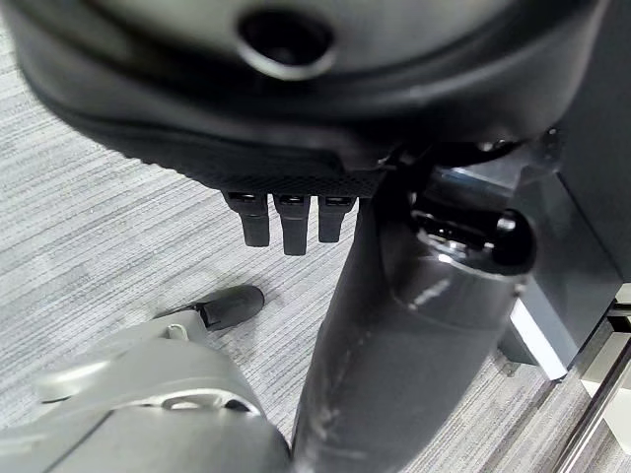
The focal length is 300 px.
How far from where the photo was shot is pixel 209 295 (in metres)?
0.584

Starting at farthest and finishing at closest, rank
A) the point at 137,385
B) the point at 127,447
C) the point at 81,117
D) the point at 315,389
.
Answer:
the point at 137,385, the point at 127,447, the point at 315,389, the point at 81,117

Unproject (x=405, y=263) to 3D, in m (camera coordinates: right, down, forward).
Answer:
(0.015, 0.003, 0.060)

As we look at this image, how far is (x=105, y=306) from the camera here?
0.532 metres

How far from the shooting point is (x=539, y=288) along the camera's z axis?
60.7cm

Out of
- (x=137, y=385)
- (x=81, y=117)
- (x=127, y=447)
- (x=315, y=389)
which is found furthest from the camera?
(x=137, y=385)

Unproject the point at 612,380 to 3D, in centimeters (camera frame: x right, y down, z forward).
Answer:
(60.6, 28.4, 63.9)

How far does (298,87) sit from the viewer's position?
5.0cm

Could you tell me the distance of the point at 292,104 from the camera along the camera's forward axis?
0.052 metres

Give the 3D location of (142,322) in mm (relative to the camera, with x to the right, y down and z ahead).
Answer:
(-337, 133, 540)

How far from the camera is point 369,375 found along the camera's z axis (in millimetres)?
71

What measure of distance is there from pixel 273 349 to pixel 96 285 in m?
0.339

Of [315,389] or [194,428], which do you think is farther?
[194,428]

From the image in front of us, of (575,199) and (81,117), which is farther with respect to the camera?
(575,199)

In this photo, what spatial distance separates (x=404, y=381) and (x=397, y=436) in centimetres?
1.9

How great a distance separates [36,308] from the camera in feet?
1.651

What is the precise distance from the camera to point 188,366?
0.191 meters

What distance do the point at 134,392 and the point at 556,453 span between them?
101.4 cm

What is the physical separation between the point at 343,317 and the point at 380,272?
17 millimetres

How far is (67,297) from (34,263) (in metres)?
0.079

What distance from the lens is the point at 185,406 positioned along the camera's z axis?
0.157m

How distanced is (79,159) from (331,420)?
0.693 m

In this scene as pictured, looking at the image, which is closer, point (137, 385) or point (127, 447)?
point (127, 447)
